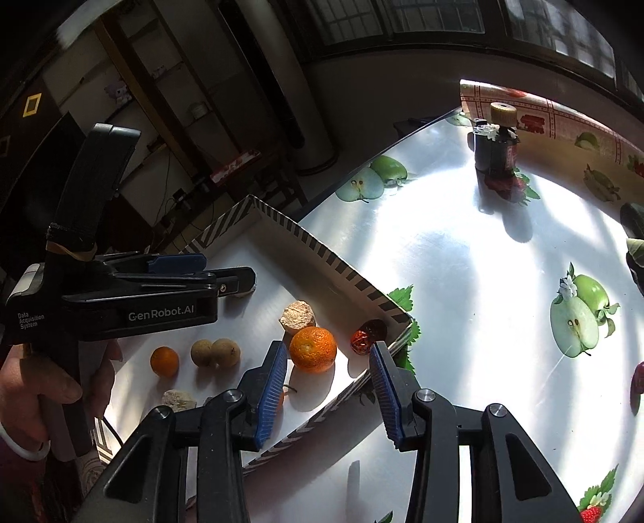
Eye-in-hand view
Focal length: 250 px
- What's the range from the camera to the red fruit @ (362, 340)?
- The red fruit @ (362, 340) sits about 16.5 centimetres away.
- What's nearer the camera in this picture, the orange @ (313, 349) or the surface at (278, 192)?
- The nearer one is the orange @ (313, 349).
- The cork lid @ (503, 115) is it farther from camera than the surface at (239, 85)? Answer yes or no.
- no
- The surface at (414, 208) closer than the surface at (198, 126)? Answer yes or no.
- yes
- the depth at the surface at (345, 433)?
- About 15.0 centimetres.
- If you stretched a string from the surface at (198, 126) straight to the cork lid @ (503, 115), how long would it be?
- ~181.7 centimetres
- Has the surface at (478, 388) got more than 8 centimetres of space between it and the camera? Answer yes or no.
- yes
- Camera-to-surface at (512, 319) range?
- Close to 15.0 centimetres.
